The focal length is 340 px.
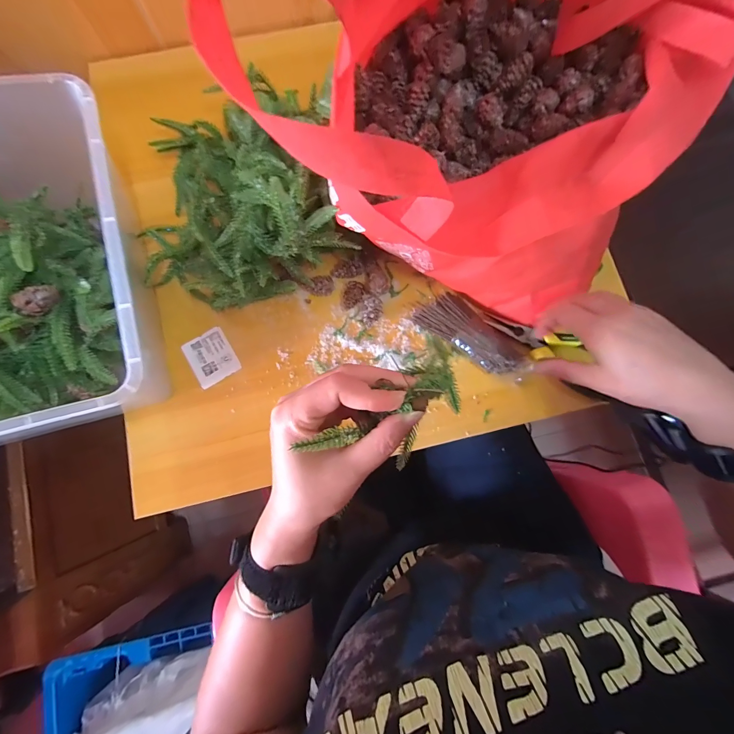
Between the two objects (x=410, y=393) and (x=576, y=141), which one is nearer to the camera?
(x=410, y=393)

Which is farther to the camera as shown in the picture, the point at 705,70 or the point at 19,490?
the point at 19,490

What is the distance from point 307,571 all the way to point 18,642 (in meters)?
0.466

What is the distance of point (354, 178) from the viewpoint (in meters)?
0.157

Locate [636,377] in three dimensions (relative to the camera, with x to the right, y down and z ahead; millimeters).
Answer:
(197, 7, 251)

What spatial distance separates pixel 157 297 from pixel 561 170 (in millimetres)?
428

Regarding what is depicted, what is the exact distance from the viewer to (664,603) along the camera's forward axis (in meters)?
0.186

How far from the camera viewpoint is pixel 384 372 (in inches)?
8.20

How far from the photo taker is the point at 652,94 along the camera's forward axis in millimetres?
280

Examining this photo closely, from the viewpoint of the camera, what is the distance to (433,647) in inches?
7.69

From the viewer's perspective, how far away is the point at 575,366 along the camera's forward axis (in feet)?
0.956

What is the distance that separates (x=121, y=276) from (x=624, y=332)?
38.2cm

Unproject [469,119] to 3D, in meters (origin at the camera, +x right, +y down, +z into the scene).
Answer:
(0.109, -0.264, 0.367)

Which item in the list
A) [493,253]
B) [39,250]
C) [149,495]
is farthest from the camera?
[149,495]

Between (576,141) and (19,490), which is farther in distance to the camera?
(19,490)

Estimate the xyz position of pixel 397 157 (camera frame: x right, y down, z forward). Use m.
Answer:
(0.014, -0.096, 0.157)

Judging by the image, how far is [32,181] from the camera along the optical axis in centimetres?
39.2

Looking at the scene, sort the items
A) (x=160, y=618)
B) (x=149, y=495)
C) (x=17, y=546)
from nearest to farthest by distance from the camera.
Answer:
1. (x=149, y=495)
2. (x=17, y=546)
3. (x=160, y=618)

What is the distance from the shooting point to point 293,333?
397 millimetres

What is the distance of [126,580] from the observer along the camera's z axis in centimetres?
60.8

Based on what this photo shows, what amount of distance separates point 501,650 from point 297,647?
158 millimetres

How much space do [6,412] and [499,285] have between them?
466 mm

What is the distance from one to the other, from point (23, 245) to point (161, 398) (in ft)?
0.565
